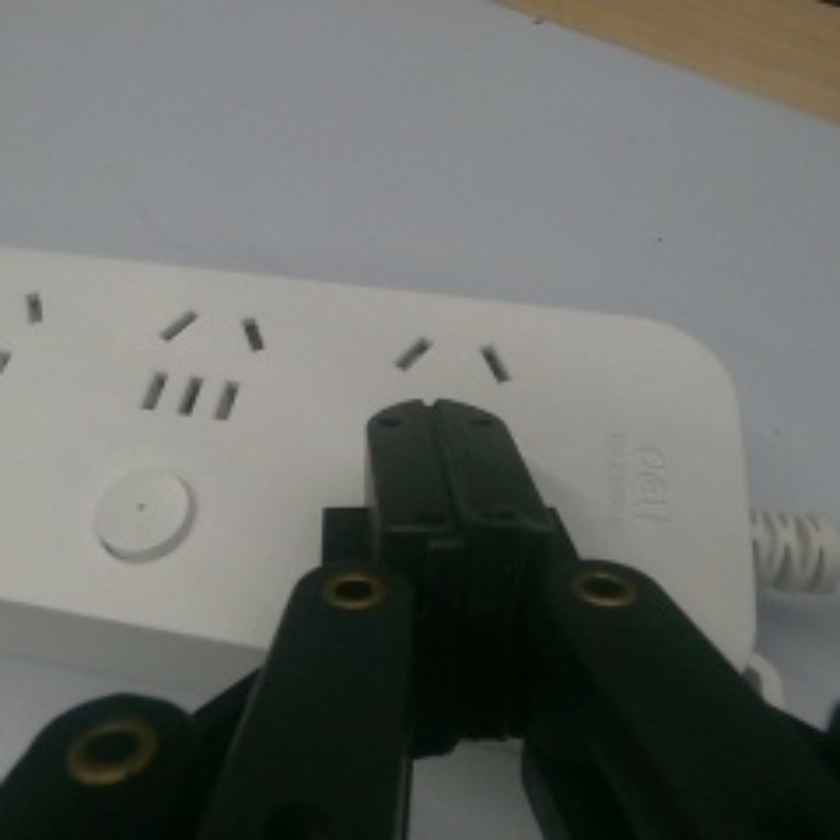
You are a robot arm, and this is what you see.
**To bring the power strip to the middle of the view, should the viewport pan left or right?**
left

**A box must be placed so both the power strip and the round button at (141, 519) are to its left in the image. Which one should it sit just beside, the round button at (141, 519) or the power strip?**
the round button

